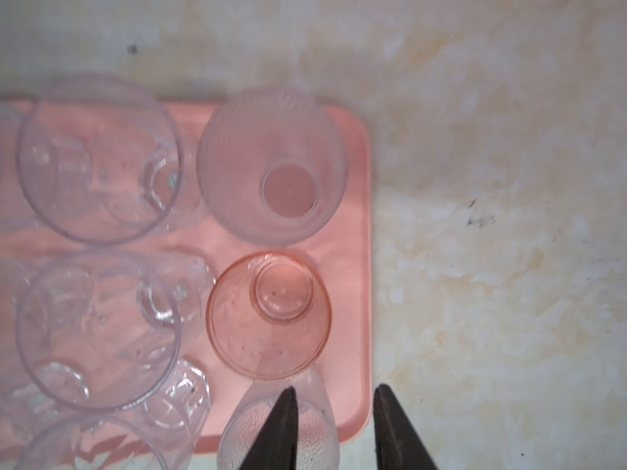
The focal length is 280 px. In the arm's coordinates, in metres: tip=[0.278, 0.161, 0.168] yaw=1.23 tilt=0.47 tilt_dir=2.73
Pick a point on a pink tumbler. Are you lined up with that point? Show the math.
Pink tumbler: pixel (267, 314)
Spot straight below the gripper: (326, 302)
Offset right in the picture ~ -0.051 m
Offset up in the picture ~ -0.010 m
Picture right, in the arm's axes = (cos(yaw), sin(yaw)) = (cos(1.23), sin(1.23)) = (0.334, 0.942)
Picture up, in the arm's axes = (-sin(yaw), cos(yaw)) = (-0.942, 0.334)
Move = offset right * picture right + offset up * picture up = -0.051 * (0.334, 0.942) + (-0.010) * (-0.942, 0.334) = (-0.008, -0.051) m
Target = tip + move = (0.278, 0.161) + (-0.008, -0.051) = (0.270, 0.110) m
Distance to move = sqrt((-0.008)**2 + (-0.051)**2) = 0.052 m
Lined up (within 0.02 m)? 0.052 >= 0.02, so no
